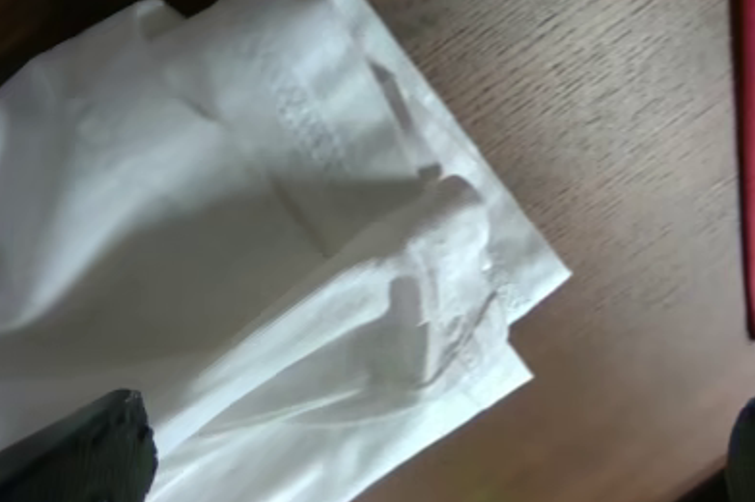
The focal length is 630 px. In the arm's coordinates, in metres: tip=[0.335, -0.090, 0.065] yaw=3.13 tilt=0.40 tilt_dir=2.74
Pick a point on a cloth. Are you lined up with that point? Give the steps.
Cloth: at (211, 226)
Going straight down, the gripper lands at: (365, 262)
Error right in the picture ≈ -0.028 m
Error up in the picture ≈ 0.003 m
Picture right, in the arm's axes = (cos(yaw), sin(yaw)) = (cos(3.13), sin(3.13)) = (-1.000, 0.012)
Picture up, in the arm's axes = (-sin(yaw), cos(yaw)) = (-0.012, -1.000)
Move = error right × picture right + error up × picture up = -0.028 × (-1.000, 0.012) + 0.003 × (-0.012, -1.000) = (0.028, -0.003) m
Goal = tip + move = (0.335, -0.090) + (0.028, -0.003) = (0.363, -0.093) m
Distance to move = √(0.028² + (-0.003)²) = 0.028 m
Lined up (within 0.02 m)? 0.028 ≥ 0.02, so no
